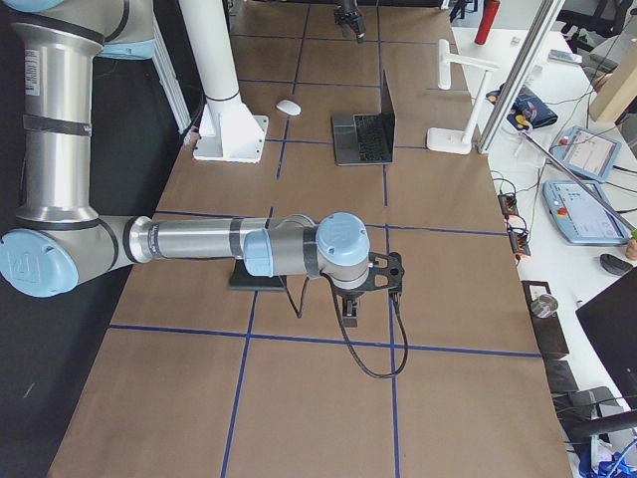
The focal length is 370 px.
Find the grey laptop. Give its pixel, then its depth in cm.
(369, 137), 149.5 cm
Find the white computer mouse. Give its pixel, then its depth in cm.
(291, 108), 157.0 cm
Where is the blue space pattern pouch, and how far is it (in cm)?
(528, 111), 171.9 cm
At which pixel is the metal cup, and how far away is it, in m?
(545, 305), 1.092 m
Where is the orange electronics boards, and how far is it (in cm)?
(519, 238), 128.8 cm
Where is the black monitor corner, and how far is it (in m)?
(609, 319), 0.899 m
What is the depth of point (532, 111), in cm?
170.8
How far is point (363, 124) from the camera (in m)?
1.529
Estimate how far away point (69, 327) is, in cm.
101.3
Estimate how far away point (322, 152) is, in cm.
144.8
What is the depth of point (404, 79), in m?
1.738
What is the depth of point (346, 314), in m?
0.701
